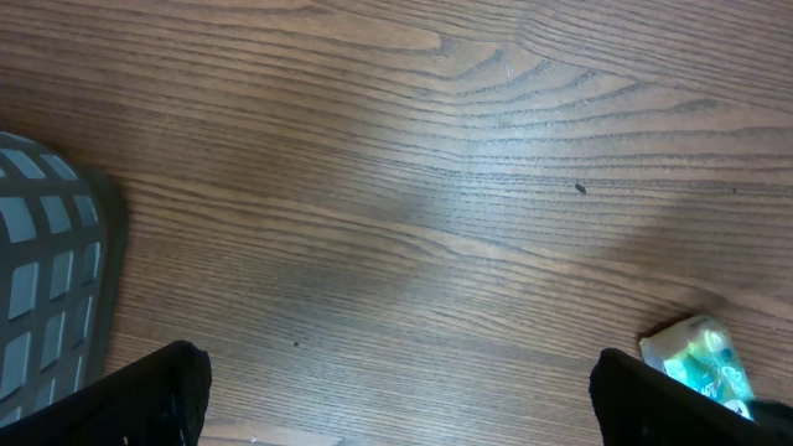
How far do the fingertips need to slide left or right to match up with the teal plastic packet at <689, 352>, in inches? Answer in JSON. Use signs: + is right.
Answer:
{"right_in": 7.6}
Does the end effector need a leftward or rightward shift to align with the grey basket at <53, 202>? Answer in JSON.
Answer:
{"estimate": "left"}
